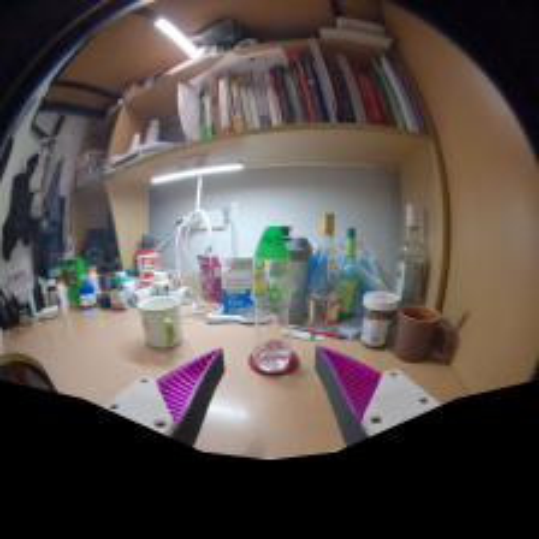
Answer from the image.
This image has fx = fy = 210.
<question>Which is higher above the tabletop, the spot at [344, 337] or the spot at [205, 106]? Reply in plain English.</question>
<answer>It's the spot at [205, 106].</answer>
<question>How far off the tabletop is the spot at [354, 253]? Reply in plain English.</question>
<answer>Its height is 18.2 centimeters.</answer>
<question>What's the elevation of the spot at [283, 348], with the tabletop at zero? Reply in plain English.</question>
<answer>It's 5.3 centimeters up.</answer>
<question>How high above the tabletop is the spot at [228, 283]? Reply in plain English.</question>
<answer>Its height is 9.3 centimeters.</answer>
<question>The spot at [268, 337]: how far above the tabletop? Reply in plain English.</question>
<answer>It's 7.3 centimeters up.</answer>
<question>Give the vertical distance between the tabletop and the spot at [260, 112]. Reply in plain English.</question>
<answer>It's 53.9 centimeters up.</answer>
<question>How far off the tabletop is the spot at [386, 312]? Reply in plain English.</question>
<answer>It's 8.3 centimeters up.</answer>
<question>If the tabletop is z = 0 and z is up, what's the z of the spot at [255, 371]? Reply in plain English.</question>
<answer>Its height is 0.0 centimeters.</answer>
